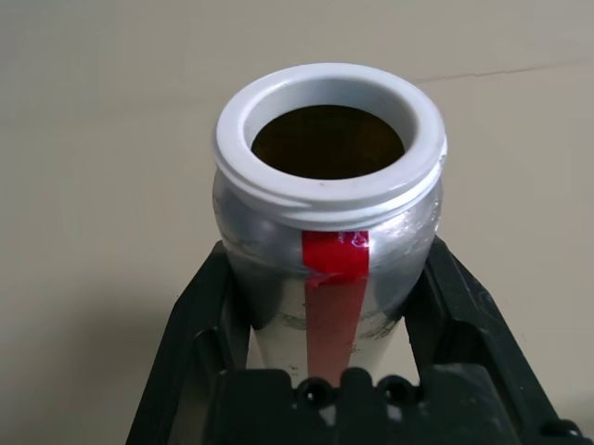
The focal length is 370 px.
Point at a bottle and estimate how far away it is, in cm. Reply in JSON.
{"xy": [327, 233], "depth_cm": 6.8}
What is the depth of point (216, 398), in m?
0.060
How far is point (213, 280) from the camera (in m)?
0.091
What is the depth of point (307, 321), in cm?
8.5
